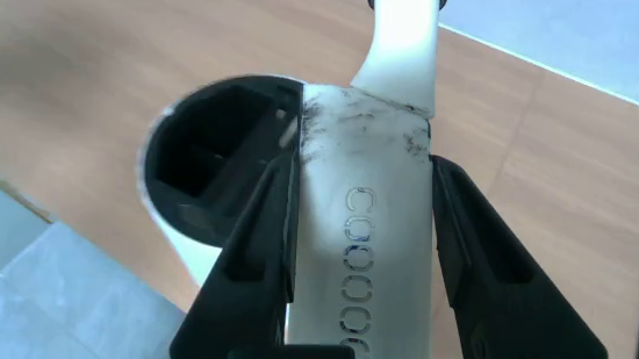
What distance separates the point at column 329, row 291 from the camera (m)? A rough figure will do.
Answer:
0.11 metres
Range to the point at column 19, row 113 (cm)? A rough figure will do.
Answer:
56 centimetres
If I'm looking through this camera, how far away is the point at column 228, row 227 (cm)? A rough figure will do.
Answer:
24 centimetres
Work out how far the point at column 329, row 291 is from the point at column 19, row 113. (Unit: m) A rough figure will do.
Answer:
0.64 metres
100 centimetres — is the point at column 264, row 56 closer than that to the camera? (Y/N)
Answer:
Y
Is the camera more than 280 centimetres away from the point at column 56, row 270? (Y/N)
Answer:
N
